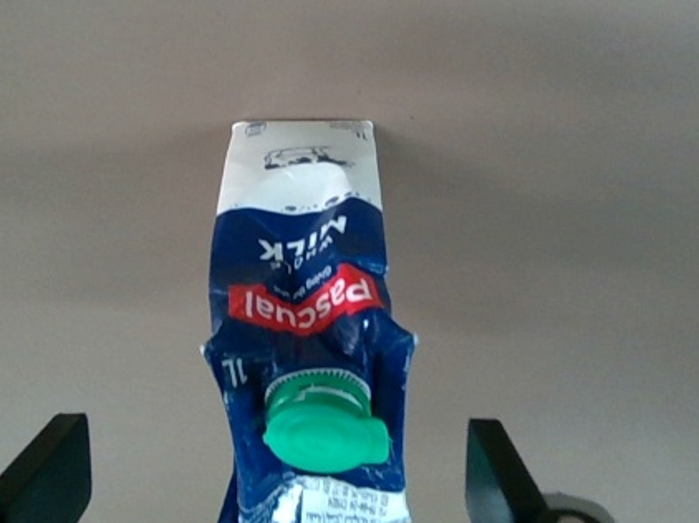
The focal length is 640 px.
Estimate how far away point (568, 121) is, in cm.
33.9
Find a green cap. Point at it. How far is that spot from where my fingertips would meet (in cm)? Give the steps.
Where the fingertips would meet: pixel (285, 434), depth ≈ 16.4 cm
Green cap: pixel (325, 431), depth ≈ 17.7 cm
Forward = object depth − fingertip depth = 17.7 − 16.4 = 1.3 cm
Right of the fingertips ≈ 1.0 cm
Down from the fingertips ≈ 0.4 cm
Distance = √(forward² + right² + down²) = √(1.3² + 1.0² + 0.4²) = 1.7 cm
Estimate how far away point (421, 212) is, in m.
0.364
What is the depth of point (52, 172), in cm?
35.2
